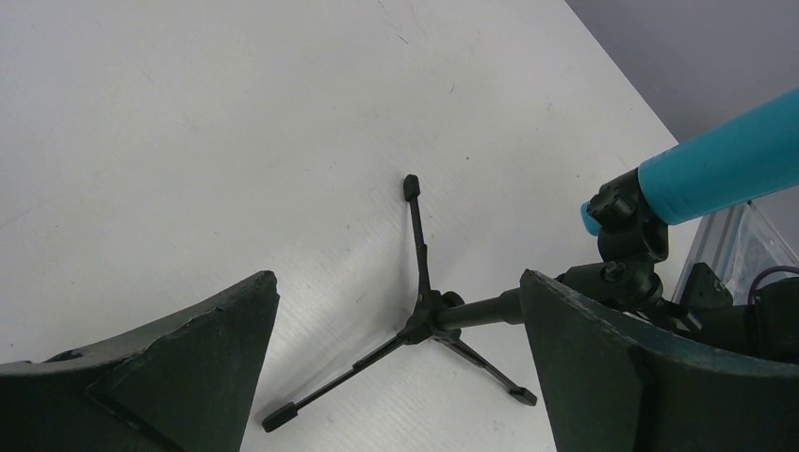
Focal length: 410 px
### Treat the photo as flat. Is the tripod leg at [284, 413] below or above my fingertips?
Below

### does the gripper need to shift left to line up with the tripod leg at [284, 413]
Yes

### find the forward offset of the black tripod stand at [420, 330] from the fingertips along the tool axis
4.5 cm

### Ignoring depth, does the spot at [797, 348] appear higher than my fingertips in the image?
No

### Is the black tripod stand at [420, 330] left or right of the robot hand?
Right

